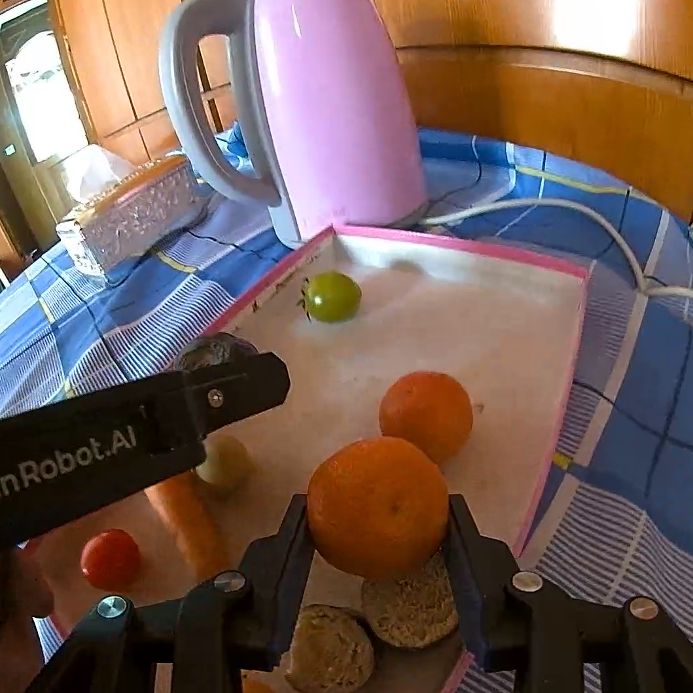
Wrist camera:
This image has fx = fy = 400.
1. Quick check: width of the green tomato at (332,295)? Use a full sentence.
The width of the green tomato at (332,295) is 3.4 cm.
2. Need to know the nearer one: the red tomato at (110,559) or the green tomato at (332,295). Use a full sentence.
Of the green tomato at (332,295) and the red tomato at (110,559), the one nearer the lens is the red tomato.
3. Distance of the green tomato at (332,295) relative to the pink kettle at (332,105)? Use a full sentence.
distance from the pink kettle at (332,105) to the green tomato at (332,295) is roughly 14.1 cm
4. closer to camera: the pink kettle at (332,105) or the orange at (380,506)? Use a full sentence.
Of the pink kettle at (332,105) and the orange at (380,506), the one in front from the camera's view is the orange.
